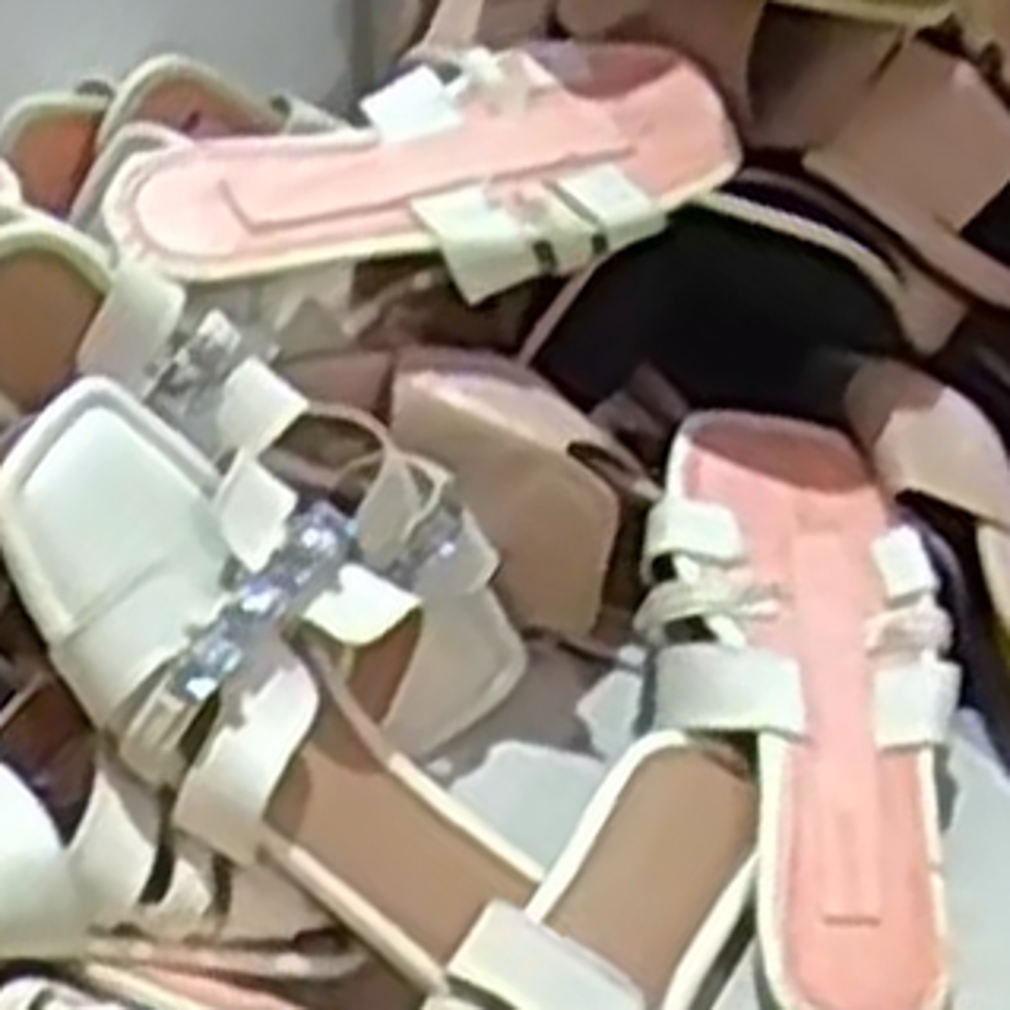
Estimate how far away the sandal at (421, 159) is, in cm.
84.1
